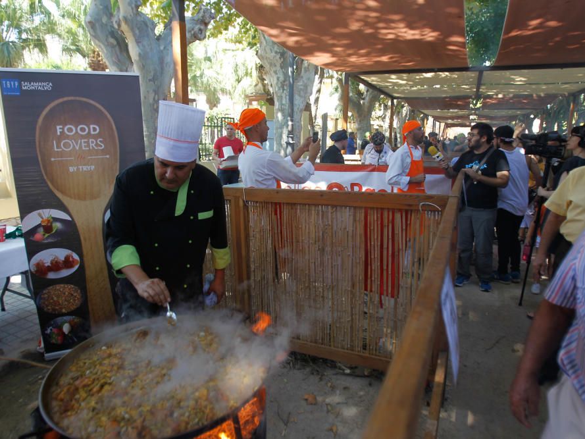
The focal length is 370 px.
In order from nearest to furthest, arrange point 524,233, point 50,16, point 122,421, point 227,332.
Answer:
point 122,421 < point 227,332 < point 524,233 < point 50,16

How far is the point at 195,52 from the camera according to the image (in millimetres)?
43859

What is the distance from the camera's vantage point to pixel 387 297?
3.09 m

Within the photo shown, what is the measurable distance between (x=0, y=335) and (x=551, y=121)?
1961 centimetres

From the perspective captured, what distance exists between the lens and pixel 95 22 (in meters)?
9.38

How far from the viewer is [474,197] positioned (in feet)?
16.3

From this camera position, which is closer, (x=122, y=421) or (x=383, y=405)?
(x=383, y=405)

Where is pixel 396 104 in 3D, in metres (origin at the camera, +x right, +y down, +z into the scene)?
(6.80, -7.52, 24.14)

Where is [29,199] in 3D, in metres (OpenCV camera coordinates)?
(-2.31, -0.18, 3.30)

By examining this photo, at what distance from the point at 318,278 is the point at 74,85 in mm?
2758

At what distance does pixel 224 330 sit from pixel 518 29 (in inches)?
222

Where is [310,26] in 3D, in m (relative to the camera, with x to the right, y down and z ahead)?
(0.26, -2.79, 5.36)

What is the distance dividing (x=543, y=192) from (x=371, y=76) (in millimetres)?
5872

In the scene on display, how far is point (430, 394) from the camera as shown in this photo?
3.11 m

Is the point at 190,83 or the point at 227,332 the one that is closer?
the point at 227,332

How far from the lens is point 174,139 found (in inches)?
85.1

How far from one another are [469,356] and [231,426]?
2803 millimetres

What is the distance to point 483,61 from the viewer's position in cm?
949

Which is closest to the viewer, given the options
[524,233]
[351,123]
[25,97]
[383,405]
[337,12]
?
[383,405]

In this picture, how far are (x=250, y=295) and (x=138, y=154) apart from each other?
178 cm

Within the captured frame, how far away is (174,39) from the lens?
150 inches

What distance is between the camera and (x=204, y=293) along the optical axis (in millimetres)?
2852

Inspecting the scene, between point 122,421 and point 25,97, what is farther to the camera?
point 25,97
